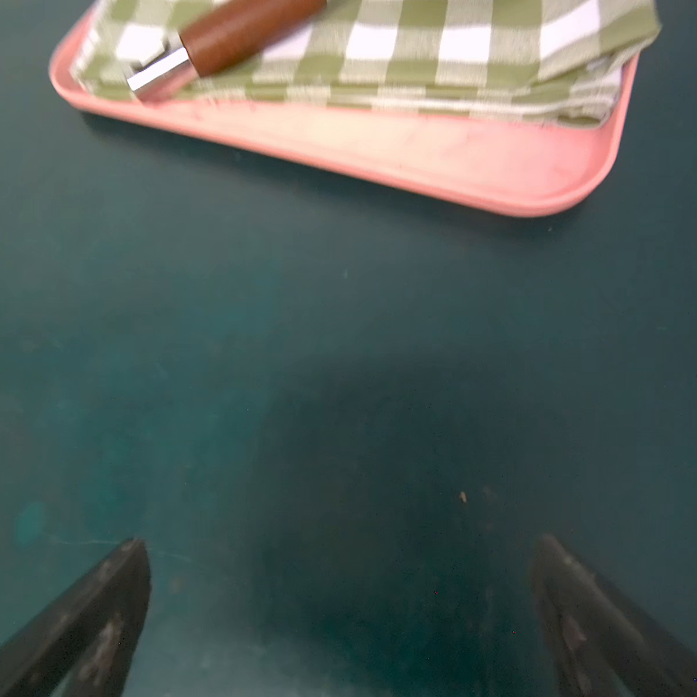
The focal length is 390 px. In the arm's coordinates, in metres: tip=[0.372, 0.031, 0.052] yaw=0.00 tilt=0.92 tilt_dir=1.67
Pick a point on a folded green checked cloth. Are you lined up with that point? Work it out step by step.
Folded green checked cloth: pixel (457, 42)
Going straight down, the gripper lands at: (362, 559)
Offset right in the picture ~ 0.058 m
Offset up in the picture ~ 0.231 m
Picture right, in the arm's axes = (cos(yaw), sin(yaw)) = (cos(0.00), sin(0.00)) = (1.000, 0.000)
Picture up, in the arm's axes = (-sin(yaw), cos(yaw)) = (0.000, 1.000)
Move = offset right * picture right + offset up * picture up = 0.058 * (1.000, 0.000) + 0.231 * (0.000, 1.000) = (0.058, 0.231) m
New position = tip + move = (0.372, 0.031) + (0.058, 0.231) = (0.430, 0.262) m
Distance to move = sqrt(0.058**2 + 0.231**2) = 0.238 m
Lined up (within 0.02 m)? 0.238 >= 0.02, so no
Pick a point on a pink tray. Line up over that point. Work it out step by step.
Pink tray: pixel (426, 156)
Going straight down, the gripper lands at: (362, 559)
Offset right in the picture ~ 0.036 m
Offset up in the picture ~ 0.161 m
Picture right, in the arm's axes = (cos(yaw), sin(yaw)) = (cos(0.00), sin(0.00)) = (1.000, 0.000)
Picture up, in the arm's axes = (-sin(yaw), cos(yaw)) = (0.000, 1.000)
Move = offset right * picture right + offset up * picture up = 0.036 * (1.000, 0.000) + 0.161 * (0.000, 1.000) = (0.036, 0.161) m
New position = tip + move = (0.372, 0.031) + (0.036, 0.161) = (0.408, 0.192) m
Distance to move = sqrt(0.036**2 + 0.161**2) = 0.165 m
Lined up before the move (within 0.02 m)? 0.165 >= 0.02, so no
